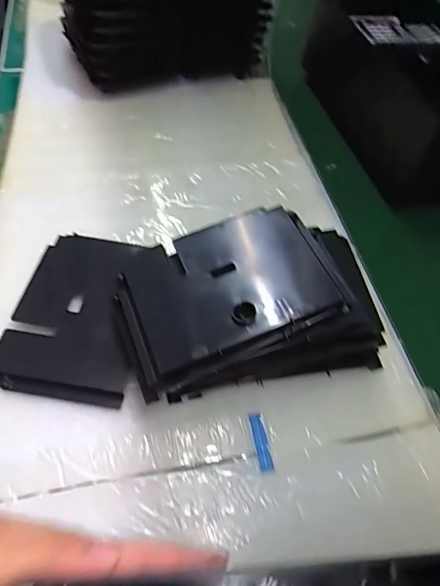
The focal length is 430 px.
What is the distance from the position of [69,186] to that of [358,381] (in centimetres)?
41.0

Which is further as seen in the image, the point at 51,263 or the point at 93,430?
the point at 51,263

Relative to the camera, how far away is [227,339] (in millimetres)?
344

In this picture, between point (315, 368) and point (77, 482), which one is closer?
point (77, 482)

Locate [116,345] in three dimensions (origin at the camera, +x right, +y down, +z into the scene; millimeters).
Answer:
(-97, 49, 398)

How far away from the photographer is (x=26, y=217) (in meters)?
0.495

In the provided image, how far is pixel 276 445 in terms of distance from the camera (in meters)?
0.369

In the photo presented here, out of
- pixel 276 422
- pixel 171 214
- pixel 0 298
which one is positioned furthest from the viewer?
pixel 171 214

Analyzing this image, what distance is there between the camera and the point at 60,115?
60.6cm

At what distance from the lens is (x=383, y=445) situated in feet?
1.241

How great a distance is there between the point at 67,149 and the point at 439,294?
1.988 feet

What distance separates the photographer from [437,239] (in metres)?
0.648

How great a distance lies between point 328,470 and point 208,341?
15.1 cm

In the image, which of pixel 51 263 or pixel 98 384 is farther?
pixel 51 263

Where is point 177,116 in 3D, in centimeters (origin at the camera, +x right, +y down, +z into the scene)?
(-6.2, -26.0, 62.7)

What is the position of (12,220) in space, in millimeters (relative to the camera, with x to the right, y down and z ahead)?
(-241, -84, 494)

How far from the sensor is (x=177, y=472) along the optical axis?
0.351 metres

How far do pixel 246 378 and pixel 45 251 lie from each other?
257mm

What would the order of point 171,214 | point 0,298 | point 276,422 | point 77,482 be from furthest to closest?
point 171,214, point 0,298, point 276,422, point 77,482

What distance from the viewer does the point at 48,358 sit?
389 millimetres

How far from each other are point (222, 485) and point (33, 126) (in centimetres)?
53.5

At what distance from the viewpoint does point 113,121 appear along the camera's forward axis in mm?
606

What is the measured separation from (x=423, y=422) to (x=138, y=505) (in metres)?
0.264
